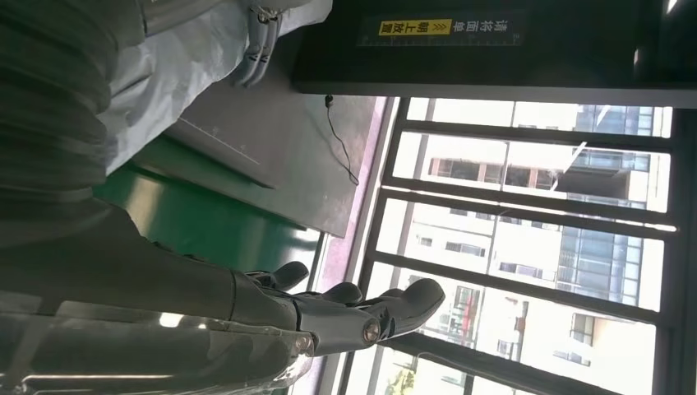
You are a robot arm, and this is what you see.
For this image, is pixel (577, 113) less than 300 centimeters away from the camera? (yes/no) yes
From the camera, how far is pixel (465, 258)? 231.4 centimeters
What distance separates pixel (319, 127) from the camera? 60.8 centimeters
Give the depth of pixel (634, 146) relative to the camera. 203.2 centimeters
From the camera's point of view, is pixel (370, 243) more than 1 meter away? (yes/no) yes
